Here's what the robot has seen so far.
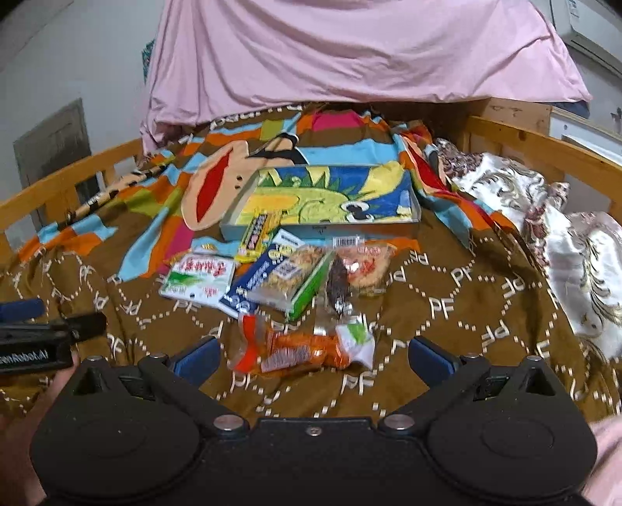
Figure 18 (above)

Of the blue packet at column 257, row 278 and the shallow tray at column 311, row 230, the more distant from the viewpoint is the shallow tray.
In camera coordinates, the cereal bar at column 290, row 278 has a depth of 35 cm.
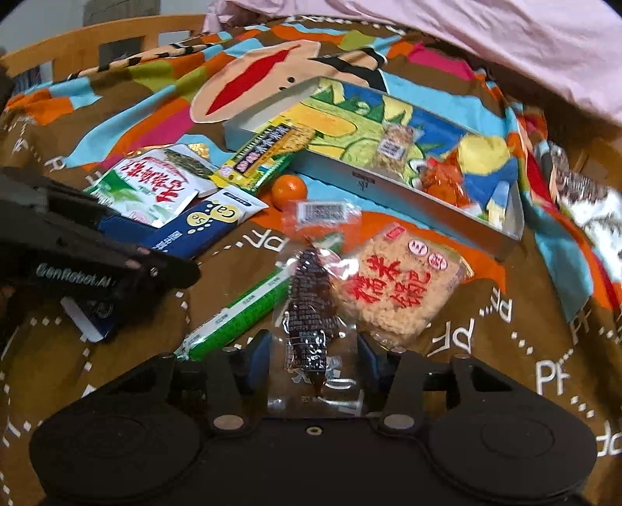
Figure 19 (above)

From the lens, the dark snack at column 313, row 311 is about 14 cm away.
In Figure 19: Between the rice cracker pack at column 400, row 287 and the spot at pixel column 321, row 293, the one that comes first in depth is the spot at pixel column 321, row 293.
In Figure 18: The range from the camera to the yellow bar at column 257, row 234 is 46 cm.
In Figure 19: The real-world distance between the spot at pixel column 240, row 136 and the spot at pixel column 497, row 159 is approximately 37 cm.
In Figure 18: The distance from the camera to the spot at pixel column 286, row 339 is 28 cm.
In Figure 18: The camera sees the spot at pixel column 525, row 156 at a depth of 47 cm.
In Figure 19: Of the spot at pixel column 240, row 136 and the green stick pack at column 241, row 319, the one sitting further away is the spot at pixel column 240, row 136.
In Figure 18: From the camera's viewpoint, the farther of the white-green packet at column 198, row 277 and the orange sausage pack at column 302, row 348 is the white-green packet.
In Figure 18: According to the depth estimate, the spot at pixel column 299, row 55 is 75 cm from the camera.
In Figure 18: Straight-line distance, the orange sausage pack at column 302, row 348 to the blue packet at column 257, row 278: 14 cm.
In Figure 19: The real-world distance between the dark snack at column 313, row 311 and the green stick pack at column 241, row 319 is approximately 5 cm.
